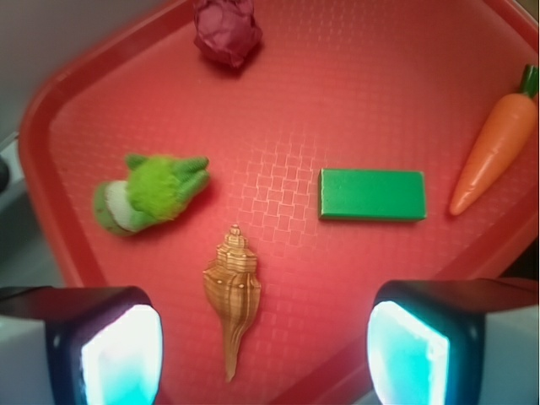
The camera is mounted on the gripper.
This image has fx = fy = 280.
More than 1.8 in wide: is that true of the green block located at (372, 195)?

Nope

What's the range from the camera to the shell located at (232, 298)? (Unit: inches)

6 in

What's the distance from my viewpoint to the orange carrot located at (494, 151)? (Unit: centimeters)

16 cm

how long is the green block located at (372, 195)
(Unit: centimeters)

6 cm

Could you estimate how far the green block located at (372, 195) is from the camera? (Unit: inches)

6 in

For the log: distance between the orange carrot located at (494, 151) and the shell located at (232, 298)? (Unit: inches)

7 in

